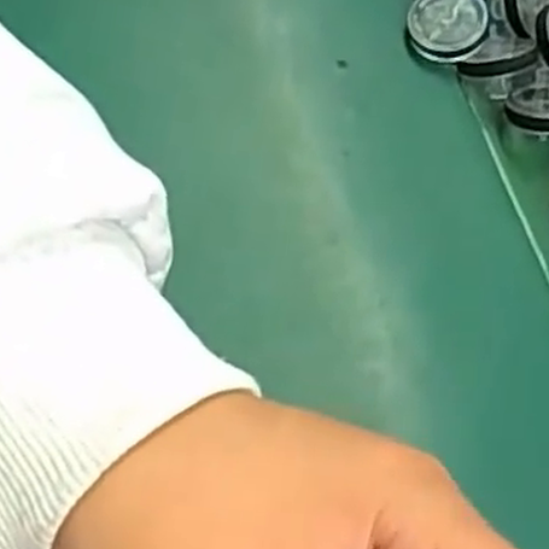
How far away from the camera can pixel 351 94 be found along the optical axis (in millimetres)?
287

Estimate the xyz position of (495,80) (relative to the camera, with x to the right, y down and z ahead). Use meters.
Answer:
(0.070, -0.062, 0.292)

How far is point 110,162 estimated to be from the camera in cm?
21.4

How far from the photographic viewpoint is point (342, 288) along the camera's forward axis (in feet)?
0.87

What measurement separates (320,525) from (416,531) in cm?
1.7

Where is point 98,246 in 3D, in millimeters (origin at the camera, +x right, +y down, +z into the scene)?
(-39, -6, 207)

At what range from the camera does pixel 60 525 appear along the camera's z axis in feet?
0.56

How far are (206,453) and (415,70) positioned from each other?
16.5 centimetres

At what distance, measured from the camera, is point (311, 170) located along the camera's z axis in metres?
0.28

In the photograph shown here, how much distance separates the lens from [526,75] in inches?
11.38

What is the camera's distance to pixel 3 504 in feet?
0.58

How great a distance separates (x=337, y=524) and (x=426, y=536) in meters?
0.01

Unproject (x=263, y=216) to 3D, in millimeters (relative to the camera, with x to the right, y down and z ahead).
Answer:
(-3, -17, 271)

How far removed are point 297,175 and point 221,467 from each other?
0.404 feet

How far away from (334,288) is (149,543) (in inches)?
4.64

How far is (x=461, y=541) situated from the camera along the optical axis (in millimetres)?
161

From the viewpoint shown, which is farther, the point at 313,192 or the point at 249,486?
the point at 313,192

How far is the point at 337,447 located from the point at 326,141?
12.8 centimetres

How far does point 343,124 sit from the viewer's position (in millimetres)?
281

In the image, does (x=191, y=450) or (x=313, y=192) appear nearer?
(x=191, y=450)

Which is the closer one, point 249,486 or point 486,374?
point 249,486
